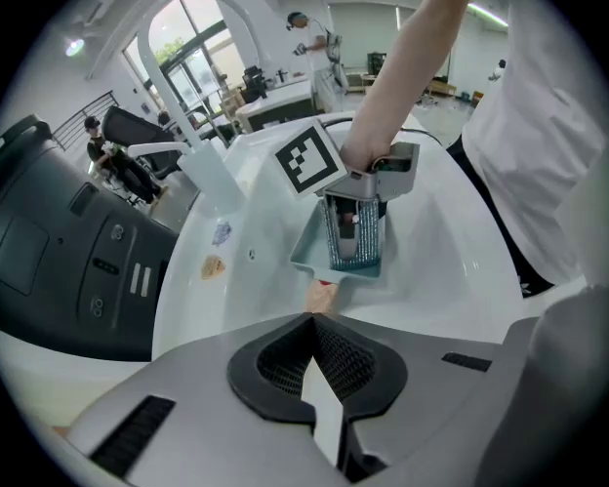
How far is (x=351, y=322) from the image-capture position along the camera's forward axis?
3.49 inches

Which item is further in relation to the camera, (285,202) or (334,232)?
(285,202)

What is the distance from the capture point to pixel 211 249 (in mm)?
208

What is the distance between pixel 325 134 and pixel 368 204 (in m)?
0.11

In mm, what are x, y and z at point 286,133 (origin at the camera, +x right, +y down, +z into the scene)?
(-48, -287, 327)

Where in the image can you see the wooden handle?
(320, 299)

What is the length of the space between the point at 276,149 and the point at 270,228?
173mm

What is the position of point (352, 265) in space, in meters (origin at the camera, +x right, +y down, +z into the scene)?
(0.080, 0.038, 0.237)

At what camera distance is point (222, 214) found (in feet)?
0.77

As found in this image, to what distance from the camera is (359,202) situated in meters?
0.18

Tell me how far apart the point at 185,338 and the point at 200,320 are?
3.9 centimetres

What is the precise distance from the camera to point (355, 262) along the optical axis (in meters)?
0.23

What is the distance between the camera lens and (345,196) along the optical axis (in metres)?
0.15

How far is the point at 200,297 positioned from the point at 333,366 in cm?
19.1

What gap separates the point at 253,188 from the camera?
0.833ft

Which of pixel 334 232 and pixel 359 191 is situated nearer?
pixel 359 191

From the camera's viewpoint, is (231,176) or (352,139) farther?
(231,176)

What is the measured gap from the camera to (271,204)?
1.013 feet
